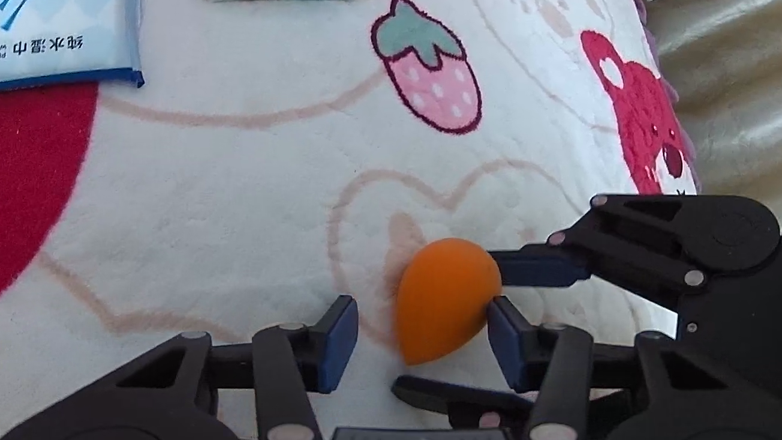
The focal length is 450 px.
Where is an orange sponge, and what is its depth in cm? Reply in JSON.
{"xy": [446, 287], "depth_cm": 16.1}
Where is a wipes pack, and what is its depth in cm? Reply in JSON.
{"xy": [63, 14], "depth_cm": 10.8}
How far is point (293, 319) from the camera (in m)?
0.152
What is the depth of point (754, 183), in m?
0.595
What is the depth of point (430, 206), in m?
0.202
